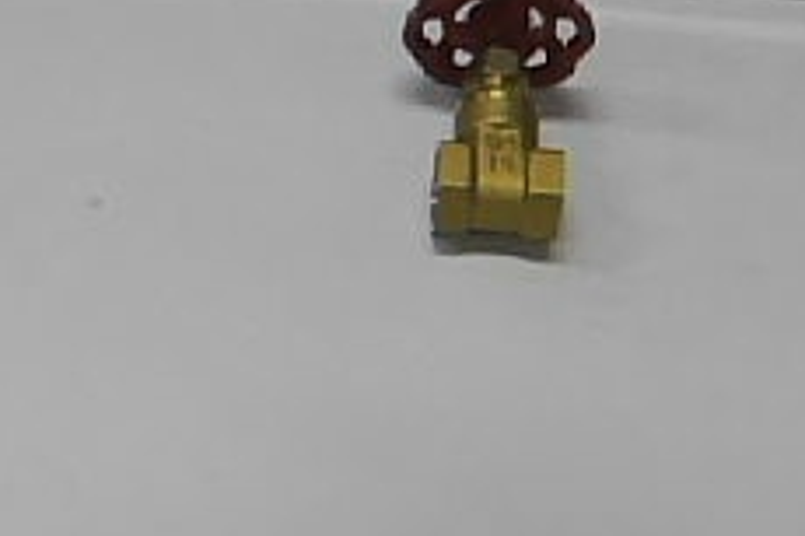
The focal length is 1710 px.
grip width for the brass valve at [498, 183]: 2.9 centimetres.
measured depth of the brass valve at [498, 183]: 44.8 centimetres.
